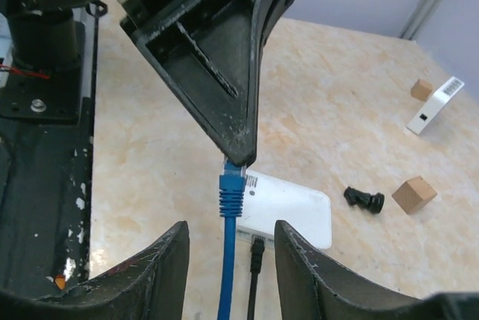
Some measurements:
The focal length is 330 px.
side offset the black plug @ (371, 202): Right 15 cm.
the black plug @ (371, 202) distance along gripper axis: 14 cm.
